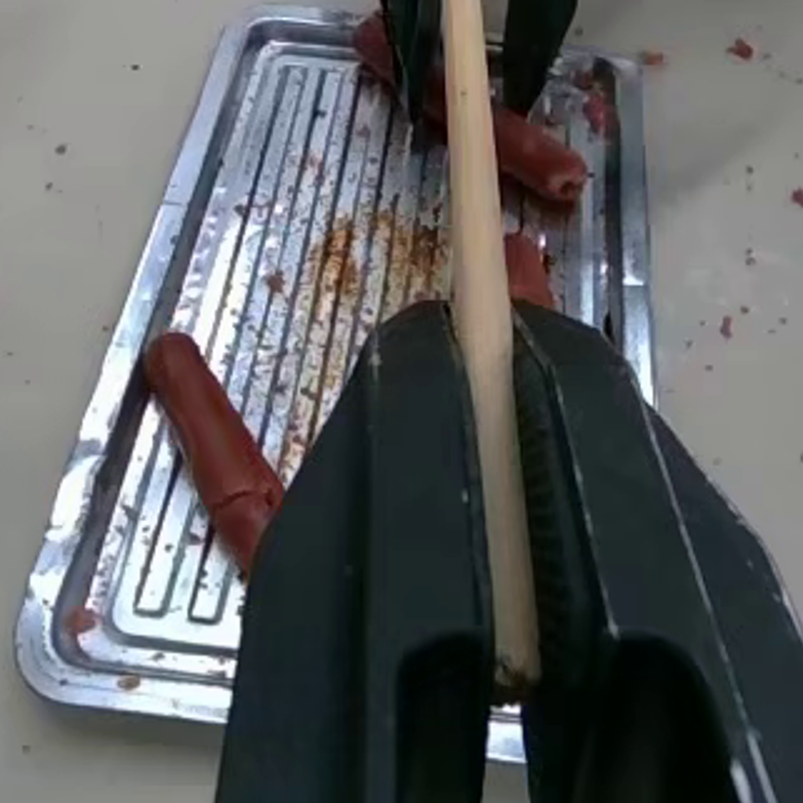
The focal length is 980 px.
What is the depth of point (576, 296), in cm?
27.0
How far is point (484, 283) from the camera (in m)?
0.090
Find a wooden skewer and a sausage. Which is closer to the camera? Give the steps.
Wooden skewer: pixel (484, 316), depth ≈ 8.7 cm
Sausage: pixel (238, 489), depth ≈ 22.6 cm
Depths: 8.7 < 22.6
Closer: wooden skewer
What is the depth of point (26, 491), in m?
0.243
